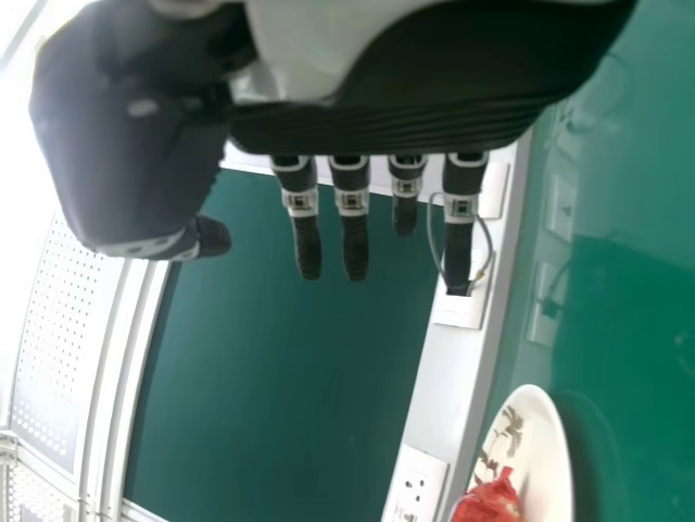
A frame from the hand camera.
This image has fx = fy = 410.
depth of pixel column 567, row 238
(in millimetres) Roughly 338 mm.
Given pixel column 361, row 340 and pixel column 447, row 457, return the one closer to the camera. Pixel column 447, row 457, it seems.
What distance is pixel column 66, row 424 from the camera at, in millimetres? It's 604 mm away.
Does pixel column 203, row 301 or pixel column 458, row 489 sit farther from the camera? Looks like pixel column 203, row 301.
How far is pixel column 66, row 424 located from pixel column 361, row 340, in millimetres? I'd say 583 mm.
